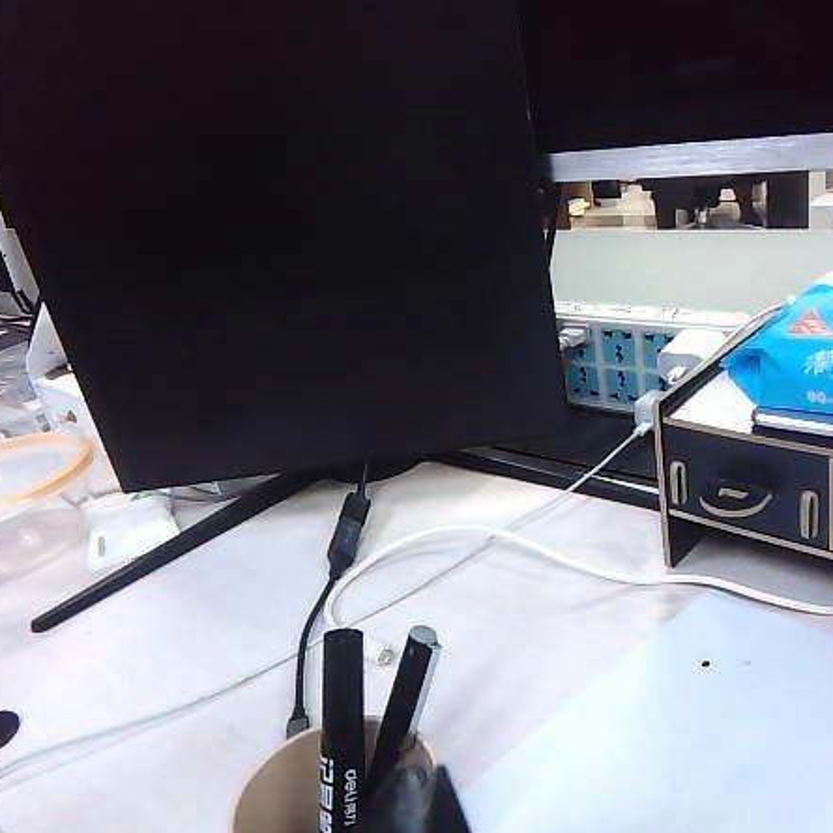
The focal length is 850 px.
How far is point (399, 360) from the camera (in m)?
0.626
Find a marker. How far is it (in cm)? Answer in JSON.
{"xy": [397, 729], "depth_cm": 31.9}
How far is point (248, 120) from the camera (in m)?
0.547
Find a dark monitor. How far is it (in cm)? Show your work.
Position in the image: (268, 201)
Opposite edges: (25, 245), (535, 191)
Apparent size = √((535 − 25)² + (245 − 191)²) = 513 px
True size ≈ 35.0 cm
Depth = focal length × true size ÷ apparent size = 850 × 35.0 ÷ 513 = 58.0 cm
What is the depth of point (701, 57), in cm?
47.8
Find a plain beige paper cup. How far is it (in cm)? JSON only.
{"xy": [274, 822], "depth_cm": 32.1}
